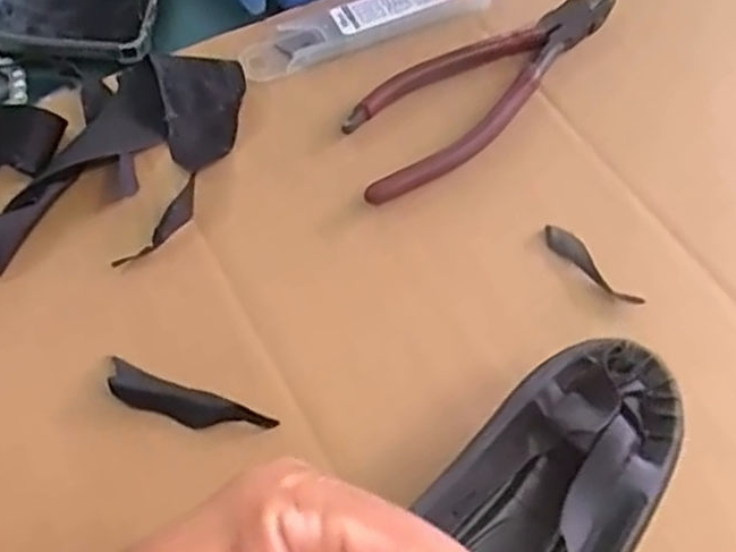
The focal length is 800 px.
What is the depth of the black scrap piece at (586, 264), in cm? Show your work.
Edges: (544, 228), (643, 303)
True size ≈ 4.9 cm
Apparent size = sqrt((643 - 544)^2 + (303 - 228)^2) = 124 px
Depth = focal length * true size / apparent size = 800 * 4.9 / 124 = 31.6 cm
